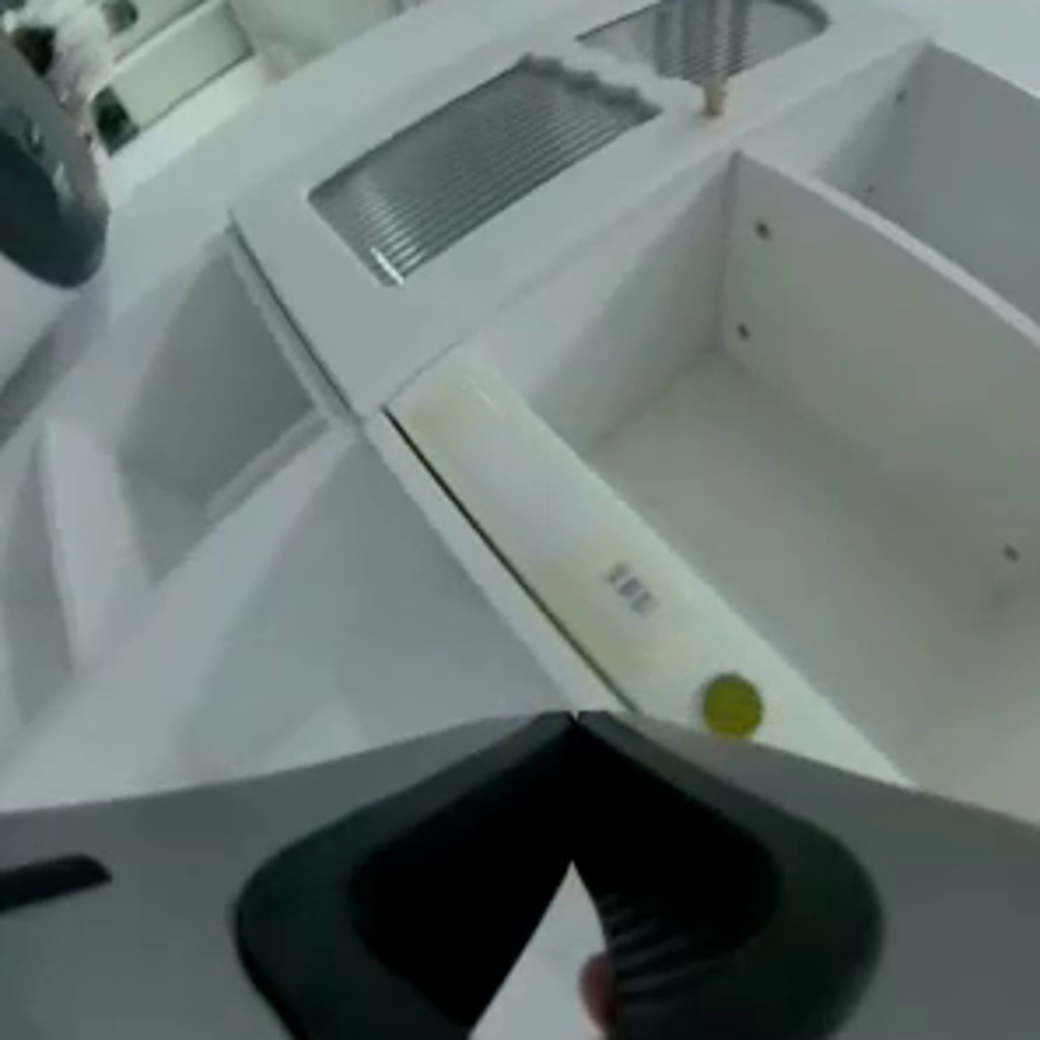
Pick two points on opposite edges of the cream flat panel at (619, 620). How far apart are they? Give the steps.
Physical size ≈ 5.8 cm
Edges: (585, 655), (682, 559)
Apparent size = sqrt((682 - 585)^2 + (655 - 559)^2) = 136 px
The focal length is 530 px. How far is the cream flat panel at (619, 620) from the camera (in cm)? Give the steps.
Depth = focal length * physical size / apparent size = 530 * 5.8 / 136 = 22.6 cm
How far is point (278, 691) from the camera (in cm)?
39.2
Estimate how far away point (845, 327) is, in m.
0.359
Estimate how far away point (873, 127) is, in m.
0.423
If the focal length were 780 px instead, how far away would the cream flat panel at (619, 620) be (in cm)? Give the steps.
Depth = focal length * physical size / apparent size = 780 * 5.8 / 136 = 33.3 cm
